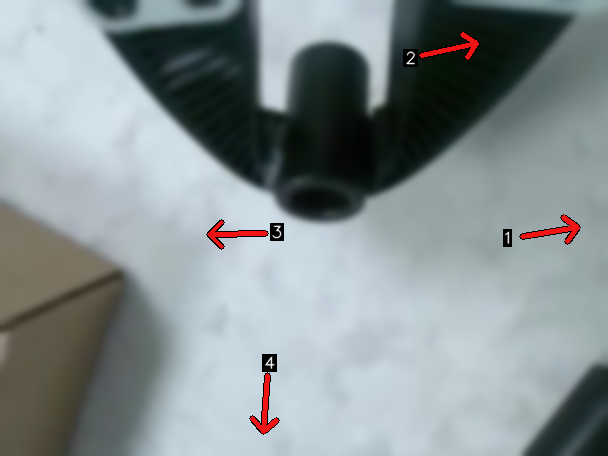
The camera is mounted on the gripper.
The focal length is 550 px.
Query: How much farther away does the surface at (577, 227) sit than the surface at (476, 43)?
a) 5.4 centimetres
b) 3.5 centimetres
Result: a) 5.4 centimetres
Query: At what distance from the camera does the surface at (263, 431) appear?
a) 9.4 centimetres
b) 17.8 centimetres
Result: b) 17.8 centimetres
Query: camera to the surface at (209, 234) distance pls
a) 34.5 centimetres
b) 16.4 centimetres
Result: b) 16.4 centimetres
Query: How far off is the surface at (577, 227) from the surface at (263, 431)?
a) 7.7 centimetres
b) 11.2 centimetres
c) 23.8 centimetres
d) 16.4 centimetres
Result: b) 11.2 centimetres
